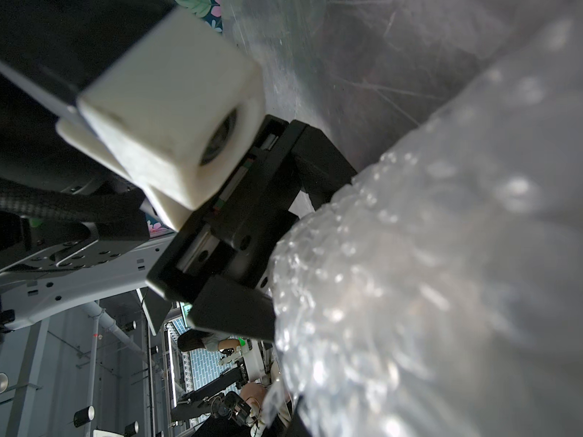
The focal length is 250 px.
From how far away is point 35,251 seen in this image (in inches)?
7.58

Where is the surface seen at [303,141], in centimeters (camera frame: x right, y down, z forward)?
(0.7, -3.5, 11.9)

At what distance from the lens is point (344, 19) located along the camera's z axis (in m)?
0.140

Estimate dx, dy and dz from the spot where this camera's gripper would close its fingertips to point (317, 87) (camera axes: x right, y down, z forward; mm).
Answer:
(8, -142, 89)

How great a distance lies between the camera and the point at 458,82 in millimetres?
87

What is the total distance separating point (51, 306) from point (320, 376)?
0.435 metres

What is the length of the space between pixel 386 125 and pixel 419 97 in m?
0.024

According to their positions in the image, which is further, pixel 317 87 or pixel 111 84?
pixel 317 87

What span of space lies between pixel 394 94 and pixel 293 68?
127mm

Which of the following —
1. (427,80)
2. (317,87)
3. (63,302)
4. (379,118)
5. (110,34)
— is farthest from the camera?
(63,302)

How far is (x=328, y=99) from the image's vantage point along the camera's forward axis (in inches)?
6.89

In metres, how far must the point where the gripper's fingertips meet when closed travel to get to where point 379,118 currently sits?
0.113

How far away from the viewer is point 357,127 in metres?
0.151

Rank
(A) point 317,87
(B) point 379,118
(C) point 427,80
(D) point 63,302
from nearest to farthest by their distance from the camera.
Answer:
(C) point 427,80 < (B) point 379,118 < (A) point 317,87 < (D) point 63,302

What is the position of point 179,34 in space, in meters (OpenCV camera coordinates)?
(-0.026, -0.040, 0.060)

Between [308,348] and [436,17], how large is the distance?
0.124 m

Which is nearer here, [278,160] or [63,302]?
[278,160]

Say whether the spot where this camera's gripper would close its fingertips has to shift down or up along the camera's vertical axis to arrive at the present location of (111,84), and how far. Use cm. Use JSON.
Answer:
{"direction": "up", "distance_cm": 7.6}

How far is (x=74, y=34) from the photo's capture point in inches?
2.24

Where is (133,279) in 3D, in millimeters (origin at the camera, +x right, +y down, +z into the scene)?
(-235, 85, 403)

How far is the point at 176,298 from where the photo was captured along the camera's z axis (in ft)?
0.399

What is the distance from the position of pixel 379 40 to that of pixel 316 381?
14.3 centimetres

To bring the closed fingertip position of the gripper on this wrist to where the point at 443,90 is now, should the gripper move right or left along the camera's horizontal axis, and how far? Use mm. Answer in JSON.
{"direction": "right", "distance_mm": 50}

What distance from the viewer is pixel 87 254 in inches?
8.38

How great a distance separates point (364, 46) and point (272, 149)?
0.076 metres

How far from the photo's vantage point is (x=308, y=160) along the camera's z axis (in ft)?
0.381
